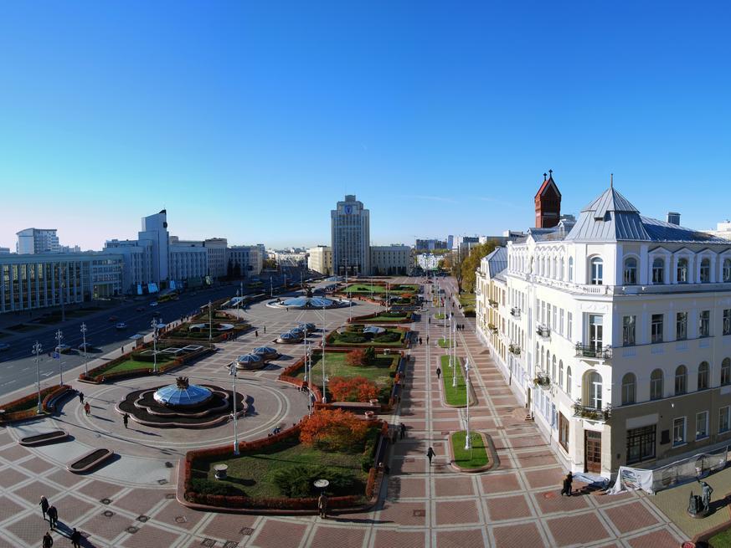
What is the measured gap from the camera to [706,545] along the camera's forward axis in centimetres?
2038

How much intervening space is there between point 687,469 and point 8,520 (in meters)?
35.0

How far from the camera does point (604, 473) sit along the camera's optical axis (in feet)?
86.0

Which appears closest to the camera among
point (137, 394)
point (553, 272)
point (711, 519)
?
point (711, 519)

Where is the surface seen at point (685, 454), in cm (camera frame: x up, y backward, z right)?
(-1083, -2823, 1915)

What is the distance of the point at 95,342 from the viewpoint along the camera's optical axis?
69.7m

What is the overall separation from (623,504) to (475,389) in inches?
833

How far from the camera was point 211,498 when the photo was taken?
82.8 ft

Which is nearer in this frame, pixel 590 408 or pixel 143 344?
pixel 590 408

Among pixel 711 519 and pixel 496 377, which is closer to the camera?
pixel 711 519

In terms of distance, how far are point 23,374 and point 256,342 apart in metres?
26.2

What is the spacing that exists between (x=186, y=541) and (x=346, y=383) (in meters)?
22.6

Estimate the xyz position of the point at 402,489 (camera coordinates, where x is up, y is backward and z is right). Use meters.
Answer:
(-11.95, -26.79, 2.06)

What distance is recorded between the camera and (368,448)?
31.1m

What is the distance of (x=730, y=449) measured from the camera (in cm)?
2911

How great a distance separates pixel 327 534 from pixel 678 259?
24.0m

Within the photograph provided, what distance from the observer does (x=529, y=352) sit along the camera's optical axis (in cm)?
3796

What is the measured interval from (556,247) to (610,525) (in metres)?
16.2

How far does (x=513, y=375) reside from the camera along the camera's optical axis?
144ft

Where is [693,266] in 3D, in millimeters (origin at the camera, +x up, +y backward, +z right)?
(430, -27587, 19219)

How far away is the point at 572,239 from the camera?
92.3 ft

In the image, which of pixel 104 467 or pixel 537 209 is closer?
pixel 104 467

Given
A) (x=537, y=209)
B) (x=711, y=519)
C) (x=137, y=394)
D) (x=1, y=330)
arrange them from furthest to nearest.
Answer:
(x=1, y=330)
(x=537, y=209)
(x=137, y=394)
(x=711, y=519)
